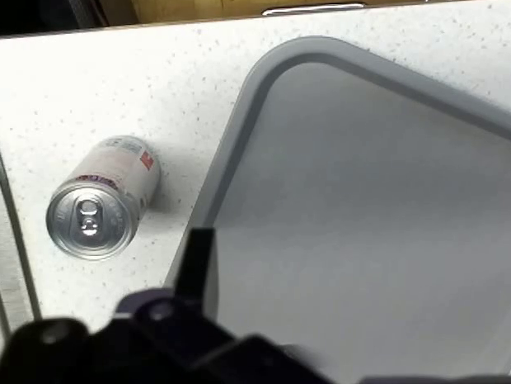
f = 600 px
If this photo were placed immediately to the left of another photo, would the grey tray at 392,180 be closer to the join than to this photo's outer edge?
Yes
If you kept only the pixel columns with index above width / 2, would the part of the grey tray at 392,180 still be visible?
Yes
